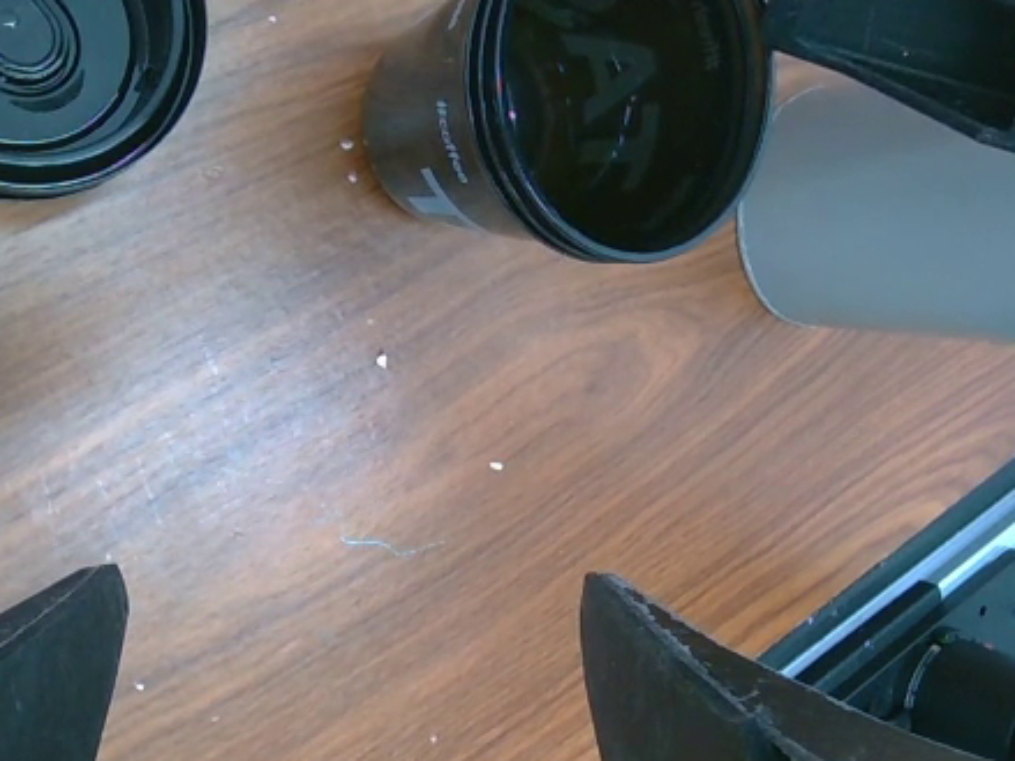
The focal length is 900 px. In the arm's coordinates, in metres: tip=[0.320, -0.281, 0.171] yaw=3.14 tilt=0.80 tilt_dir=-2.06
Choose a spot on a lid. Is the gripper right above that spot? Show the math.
Lid: at (5, 35)
Where the gripper would land: (152, 444)
Error right in the image: about -0.040 m
Error up in the image: about 0.110 m
Image right, in the arm's axes = (cos(yaw), sin(yaw)) = (cos(3.14), sin(3.14)) = (-1.000, 0.002)
Image up, in the arm's axes = (-sin(yaw), cos(yaw)) = (-0.002, -1.000)
Move = error right * image right + error up * image up = -0.040 * (-1.000, 0.002) + 0.110 * (-0.002, -1.000) = (0.040, -0.110) m
Goal = tip + move = (0.320, -0.281) + (0.040, -0.110) = (0.360, -0.391) m
Distance to move = sqrt(0.040^2 + (-0.110)^2) = 0.117 m
Lined up (within 0.02 m)? 0.117 >= 0.02, so no
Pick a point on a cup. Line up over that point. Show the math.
Cup: at (576, 107)
Where the gripper would land: (152, 444)
Error right in the image: about 0.116 m
Error up in the image: about 0.104 m
Image right, in the arm's axes = (cos(yaw), sin(yaw)) = (cos(3.14), sin(3.14)) = (-1.000, 0.002)
Image up, in the arm's axes = (-sin(yaw), cos(yaw)) = (-0.002, -1.000)
Move = error right * image right + error up * image up = 0.116 * (-1.000, 0.002) + 0.104 * (-0.002, -1.000) = (-0.116, -0.104) m
Goal = tip + move = (0.320, -0.281) + (-0.116, -0.104) = (0.204, -0.385) m
Distance to move = sqrt((-0.116)^2 + (-0.104)^2) = 0.156 m
Already lined up (within 0.02 m)? 0.156 >= 0.02, so no
